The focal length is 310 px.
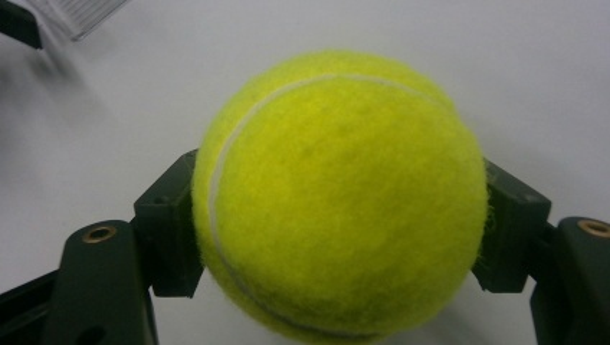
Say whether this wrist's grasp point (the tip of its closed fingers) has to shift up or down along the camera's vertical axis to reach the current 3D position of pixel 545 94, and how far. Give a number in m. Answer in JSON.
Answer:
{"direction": "up", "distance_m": 0.043}

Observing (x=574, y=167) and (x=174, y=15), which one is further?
(x=174, y=15)

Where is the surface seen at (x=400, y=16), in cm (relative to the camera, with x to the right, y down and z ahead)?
(5.7, -9.2, 18.4)

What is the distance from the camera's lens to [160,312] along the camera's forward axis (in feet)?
0.486

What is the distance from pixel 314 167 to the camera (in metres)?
0.060

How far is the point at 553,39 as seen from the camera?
0.153 meters

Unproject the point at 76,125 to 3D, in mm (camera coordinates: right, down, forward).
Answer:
(-162, -33, 221)

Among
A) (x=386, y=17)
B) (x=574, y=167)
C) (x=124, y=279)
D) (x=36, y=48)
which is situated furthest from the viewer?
(x=36, y=48)

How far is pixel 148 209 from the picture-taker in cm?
7.0

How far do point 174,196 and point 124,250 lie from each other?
0.016 m

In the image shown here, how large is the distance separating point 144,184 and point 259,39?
0.387 ft

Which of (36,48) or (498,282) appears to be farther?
(36,48)

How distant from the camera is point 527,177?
13.1 cm

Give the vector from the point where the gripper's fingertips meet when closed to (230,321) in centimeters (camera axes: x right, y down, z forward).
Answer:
(-4.1, 6.0, 2.6)

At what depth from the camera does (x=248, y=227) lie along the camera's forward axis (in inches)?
2.42

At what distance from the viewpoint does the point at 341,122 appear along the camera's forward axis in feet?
0.198

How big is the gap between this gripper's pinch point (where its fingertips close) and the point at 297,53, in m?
0.115

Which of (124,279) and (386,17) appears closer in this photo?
(124,279)

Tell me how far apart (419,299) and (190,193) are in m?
0.058

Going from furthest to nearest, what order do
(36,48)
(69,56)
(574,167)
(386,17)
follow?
(69,56) > (36,48) > (386,17) > (574,167)

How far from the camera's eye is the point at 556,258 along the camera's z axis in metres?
0.065

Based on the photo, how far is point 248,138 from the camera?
0.063 m

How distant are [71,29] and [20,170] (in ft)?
0.434

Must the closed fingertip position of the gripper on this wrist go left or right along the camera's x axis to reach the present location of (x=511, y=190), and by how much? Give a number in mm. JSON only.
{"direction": "right", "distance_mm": 41}

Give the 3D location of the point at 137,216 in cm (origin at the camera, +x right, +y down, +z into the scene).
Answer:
(-3.8, 1.0, 7.1)

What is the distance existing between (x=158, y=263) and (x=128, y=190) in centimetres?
13.1

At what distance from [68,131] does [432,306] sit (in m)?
0.256
